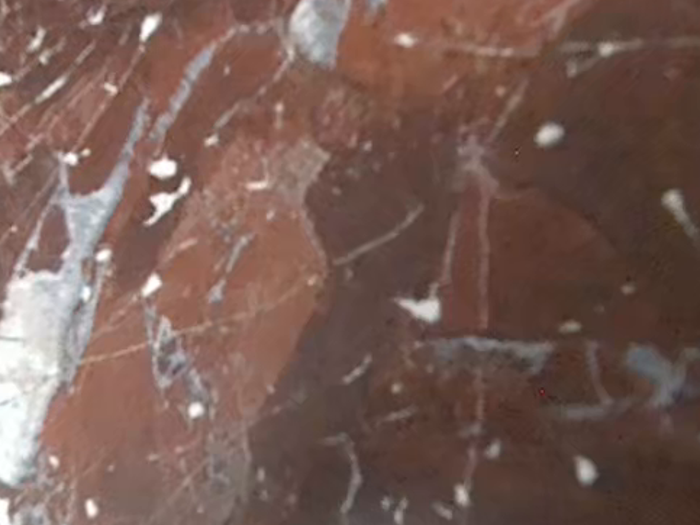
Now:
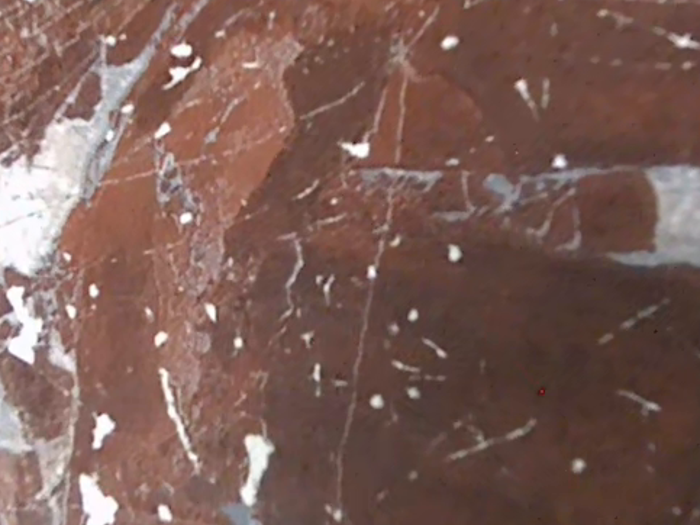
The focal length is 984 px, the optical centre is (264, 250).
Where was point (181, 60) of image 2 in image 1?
[164, 182]
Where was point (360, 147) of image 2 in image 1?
[426, 305]
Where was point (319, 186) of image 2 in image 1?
[373, 365]
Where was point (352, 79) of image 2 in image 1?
[405, 200]
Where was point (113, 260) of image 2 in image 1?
[110, 467]
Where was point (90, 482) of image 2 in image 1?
out of view
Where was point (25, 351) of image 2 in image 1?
out of view
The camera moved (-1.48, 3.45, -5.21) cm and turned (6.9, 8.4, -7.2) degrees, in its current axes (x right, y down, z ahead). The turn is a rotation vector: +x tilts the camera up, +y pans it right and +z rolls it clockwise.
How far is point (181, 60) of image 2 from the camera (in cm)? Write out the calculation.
Match in image 1: (164, 182)
Lens distortion: small, but non-square pixels can throw off triangulation
Depth by eye ≈ 16.8 cm
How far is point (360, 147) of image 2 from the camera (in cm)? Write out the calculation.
Match in image 1: (426, 305)
Lens distortion: small
With the camera's turn undone = (426, 305) rotated by (-6.9, -8.4, 7.2) degrees = (266, 435)
Disparity in y = 435 - 147 = 288 px
Pixels from centre = 435 - 250 = 185 px
Depth = (focal length * move down - pixels from centre * move ahead) / disparity = (984 * 3.45 - 185 * (-5.21)) / 288 = (3394.8 - (-963.85)) / 288 = 4358.65 / 288 = 15.1 cm
